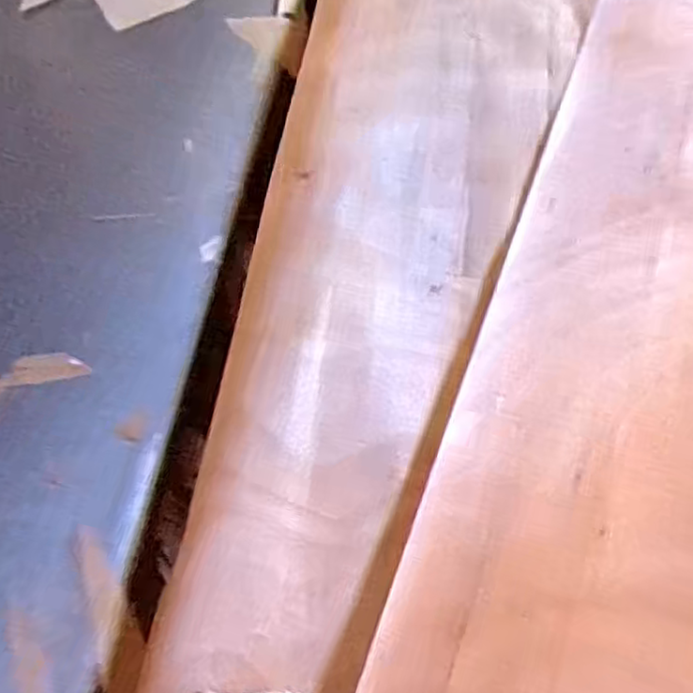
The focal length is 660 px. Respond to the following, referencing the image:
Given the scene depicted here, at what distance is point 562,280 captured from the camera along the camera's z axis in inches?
27.63

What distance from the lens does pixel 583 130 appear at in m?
0.80

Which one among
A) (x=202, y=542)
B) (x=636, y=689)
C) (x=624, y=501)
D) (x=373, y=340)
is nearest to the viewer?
(x=636, y=689)

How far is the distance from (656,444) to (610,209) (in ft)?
0.93

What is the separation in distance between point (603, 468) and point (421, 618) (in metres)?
0.20

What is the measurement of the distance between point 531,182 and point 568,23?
0.997 ft

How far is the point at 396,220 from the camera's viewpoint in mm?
766

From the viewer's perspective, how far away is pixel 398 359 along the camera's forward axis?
2.294 ft

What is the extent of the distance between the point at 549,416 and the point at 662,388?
0.324 ft

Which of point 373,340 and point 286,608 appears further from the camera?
point 373,340

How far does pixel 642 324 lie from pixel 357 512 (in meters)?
0.33

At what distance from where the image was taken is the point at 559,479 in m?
0.58

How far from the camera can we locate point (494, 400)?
641 millimetres

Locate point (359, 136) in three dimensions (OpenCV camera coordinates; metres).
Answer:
(0.017, -0.272, 0.849)

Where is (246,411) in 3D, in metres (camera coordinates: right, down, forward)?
(-0.103, 0.066, 0.678)

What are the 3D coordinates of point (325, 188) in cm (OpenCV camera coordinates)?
(-2.5, -19.4, 80.6)

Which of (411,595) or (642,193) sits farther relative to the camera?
(642,193)

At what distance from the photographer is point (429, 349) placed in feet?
2.32

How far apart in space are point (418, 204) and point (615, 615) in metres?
0.47

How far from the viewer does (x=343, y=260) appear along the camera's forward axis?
0.74 metres

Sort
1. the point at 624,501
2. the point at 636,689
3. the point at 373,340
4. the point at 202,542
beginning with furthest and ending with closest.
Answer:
the point at 373,340
the point at 202,542
the point at 624,501
the point at 636,689

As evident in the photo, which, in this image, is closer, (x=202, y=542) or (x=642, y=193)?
(x=202, y=542)

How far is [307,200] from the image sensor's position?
31.66 inches
